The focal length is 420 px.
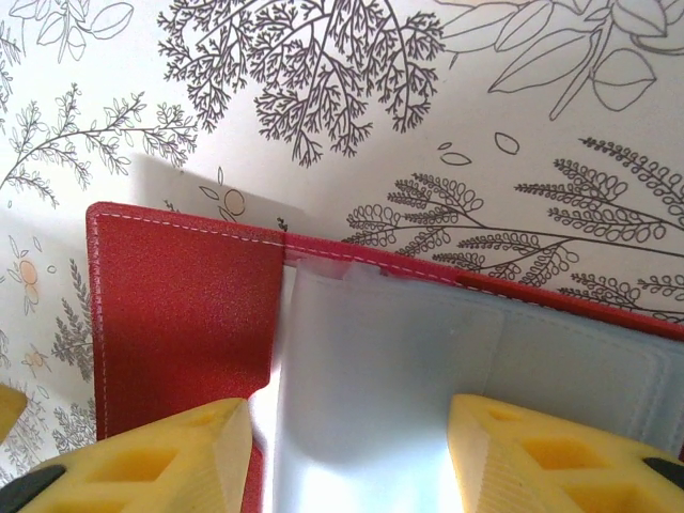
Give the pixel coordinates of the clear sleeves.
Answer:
(428, 353)

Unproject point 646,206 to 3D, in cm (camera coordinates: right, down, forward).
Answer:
(5.3, -0.9, 7.3)

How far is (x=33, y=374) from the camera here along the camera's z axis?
199mm

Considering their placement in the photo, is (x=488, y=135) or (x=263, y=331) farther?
(x=263, y=331)

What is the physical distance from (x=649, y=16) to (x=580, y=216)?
0.111ft

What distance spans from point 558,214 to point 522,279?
15 mm

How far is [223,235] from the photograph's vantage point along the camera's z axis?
10.7cm

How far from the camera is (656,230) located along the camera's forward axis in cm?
7.3

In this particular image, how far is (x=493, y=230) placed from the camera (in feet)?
0.283

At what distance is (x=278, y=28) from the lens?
3.88 inches

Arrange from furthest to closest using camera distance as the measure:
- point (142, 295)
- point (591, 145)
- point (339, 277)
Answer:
point (142, 295) > point (339, 277) > point (591, 145)

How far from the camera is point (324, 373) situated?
101 millimetres

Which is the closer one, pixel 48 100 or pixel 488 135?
pixel 488 135

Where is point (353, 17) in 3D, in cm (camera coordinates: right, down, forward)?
(0.2, -5.2, 9.0)

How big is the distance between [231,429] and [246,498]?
2.39 inches

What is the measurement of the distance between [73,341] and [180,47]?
13.2 centimetres

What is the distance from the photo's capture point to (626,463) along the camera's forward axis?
62 millimetres

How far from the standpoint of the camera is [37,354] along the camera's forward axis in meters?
0.192
